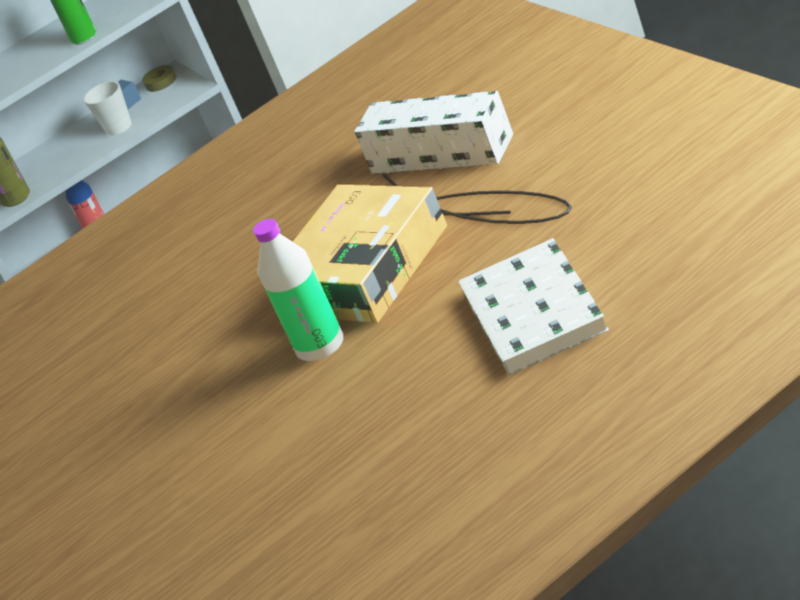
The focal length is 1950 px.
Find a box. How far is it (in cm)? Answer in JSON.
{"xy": [370, 245], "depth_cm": 252.6}
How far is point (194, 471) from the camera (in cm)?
238.6
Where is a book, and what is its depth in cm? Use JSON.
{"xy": [532, 306], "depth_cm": 238.0}
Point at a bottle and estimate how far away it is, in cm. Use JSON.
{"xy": [296, 294], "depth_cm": 242.3}
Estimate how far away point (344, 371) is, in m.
2.44
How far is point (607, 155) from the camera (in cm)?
262.7
